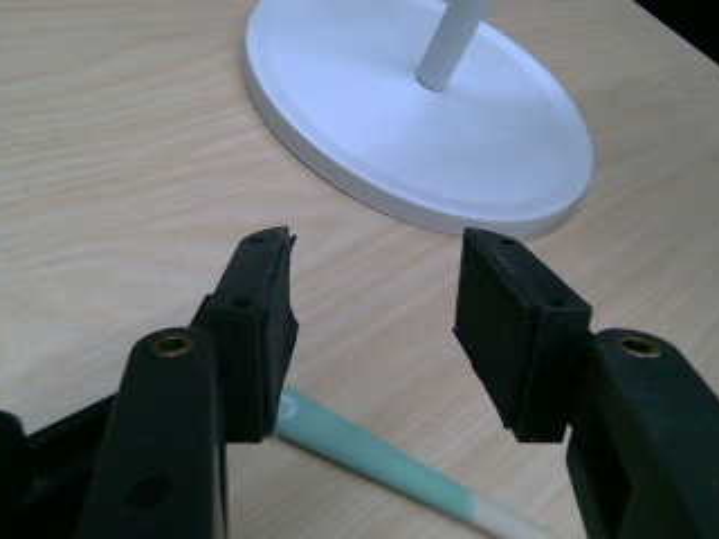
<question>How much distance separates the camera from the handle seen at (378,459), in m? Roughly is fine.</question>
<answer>0.15</answer>
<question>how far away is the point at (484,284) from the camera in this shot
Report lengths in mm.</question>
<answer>98</answer>
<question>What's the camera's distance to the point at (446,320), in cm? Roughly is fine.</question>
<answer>20</answer>
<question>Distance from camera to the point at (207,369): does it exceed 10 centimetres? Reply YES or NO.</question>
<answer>NO</answer>
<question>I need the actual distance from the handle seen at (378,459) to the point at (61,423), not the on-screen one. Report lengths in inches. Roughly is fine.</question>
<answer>4</answer>
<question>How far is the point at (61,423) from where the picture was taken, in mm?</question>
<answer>67</answer>
